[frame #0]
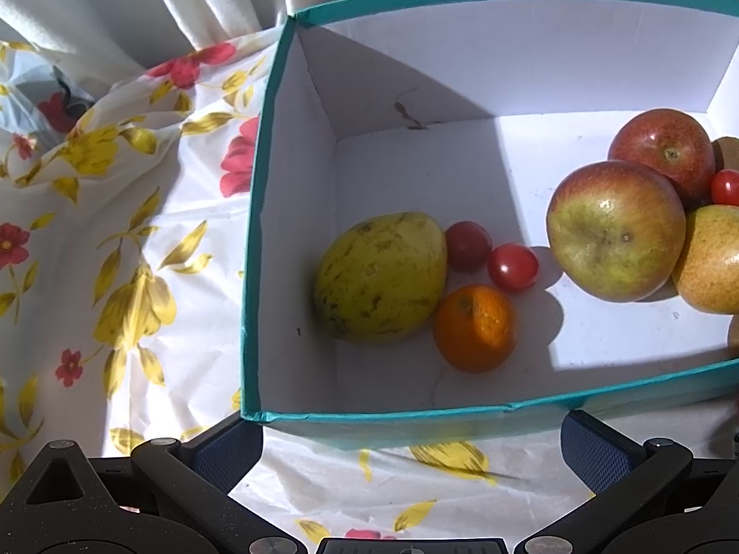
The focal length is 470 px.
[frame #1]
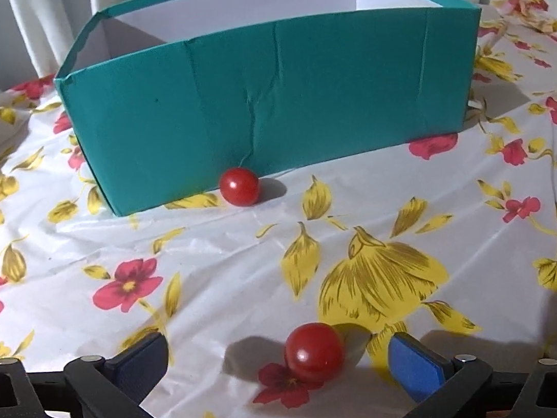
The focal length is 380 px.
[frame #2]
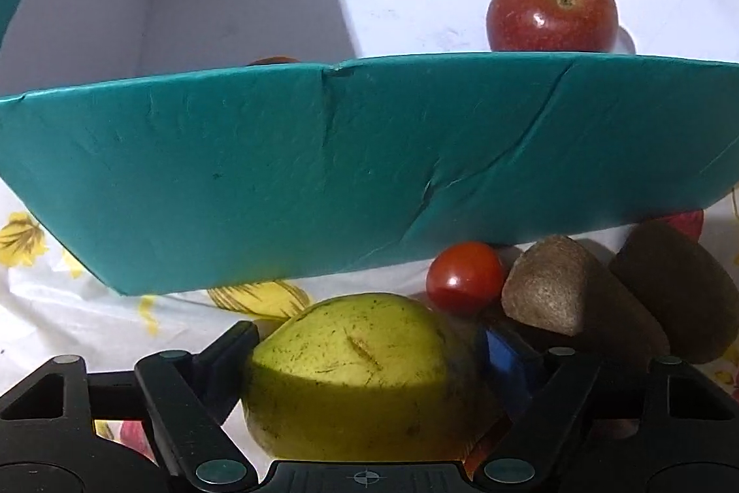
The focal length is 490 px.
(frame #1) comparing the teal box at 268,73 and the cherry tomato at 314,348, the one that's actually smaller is the cherry tomato.
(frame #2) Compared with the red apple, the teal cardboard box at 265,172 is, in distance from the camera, closer.
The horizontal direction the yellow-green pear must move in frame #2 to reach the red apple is right.
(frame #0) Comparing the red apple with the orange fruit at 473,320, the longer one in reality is the red apple.
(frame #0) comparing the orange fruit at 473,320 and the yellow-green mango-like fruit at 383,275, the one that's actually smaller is the orange fruit.
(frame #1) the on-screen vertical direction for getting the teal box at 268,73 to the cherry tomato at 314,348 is down
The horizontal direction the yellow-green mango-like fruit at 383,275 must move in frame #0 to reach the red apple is right.
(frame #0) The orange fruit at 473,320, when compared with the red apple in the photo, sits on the left.
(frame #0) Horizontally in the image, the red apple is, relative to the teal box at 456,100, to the right.
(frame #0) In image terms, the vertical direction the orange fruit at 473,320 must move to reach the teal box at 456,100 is up.
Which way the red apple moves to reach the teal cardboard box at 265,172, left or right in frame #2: left.
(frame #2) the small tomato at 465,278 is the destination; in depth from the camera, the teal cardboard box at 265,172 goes farther
